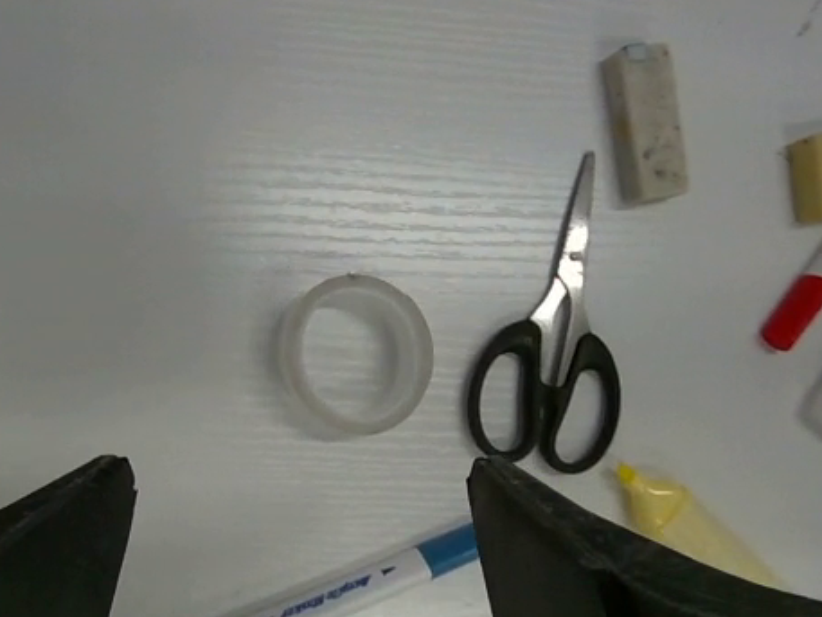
the soft-looking cream tube left/right of gripper: Right.
distance, fingertips to the scissors: 14.4 centimeters.
the red cap lateral displacement from the gripper axis: Right by 18.8 centimeters.
the red cap forward offset from fingertips along the tool axis: 11.1 centimeters.
range to the soft-looking cream tube: 25.4 centimeters.
